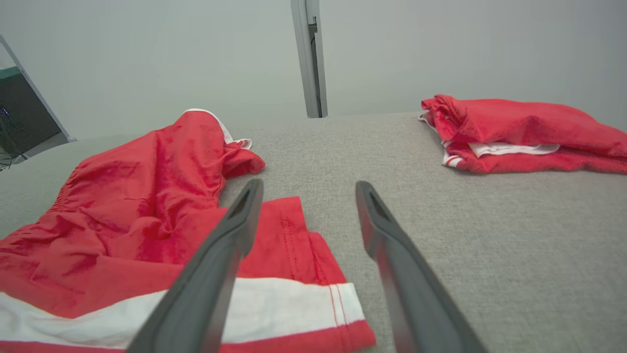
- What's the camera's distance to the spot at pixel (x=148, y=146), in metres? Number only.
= 0.282
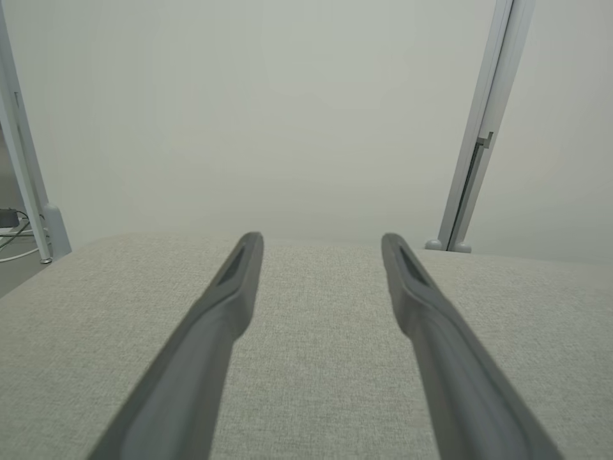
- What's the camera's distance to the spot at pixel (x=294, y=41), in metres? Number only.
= 0.601
